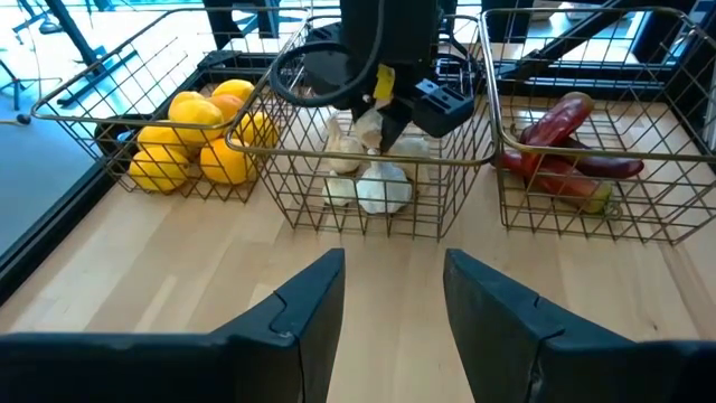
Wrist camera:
Q1. Would a block dropped immediately to the image-left of the lemon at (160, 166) crowd the space between the lemon and the garlic bulb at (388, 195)?
A1. No.

Q2. In a left-right flipped copy of this picture, which side would the garlic bulb be on relative to the lemon, right or left?
A2. Left.

